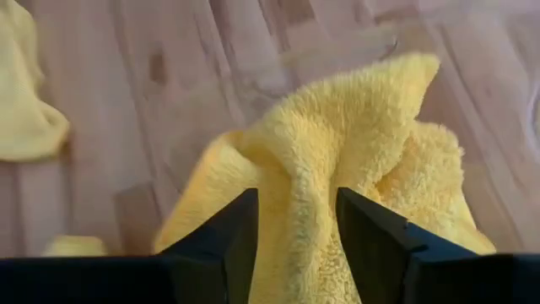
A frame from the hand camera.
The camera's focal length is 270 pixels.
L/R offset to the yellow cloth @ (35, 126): 22.9 cm left.
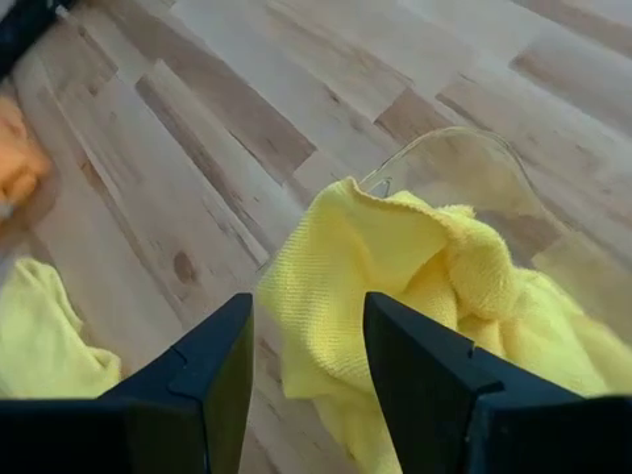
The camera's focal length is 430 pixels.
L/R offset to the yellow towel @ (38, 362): 22.0 cm left.
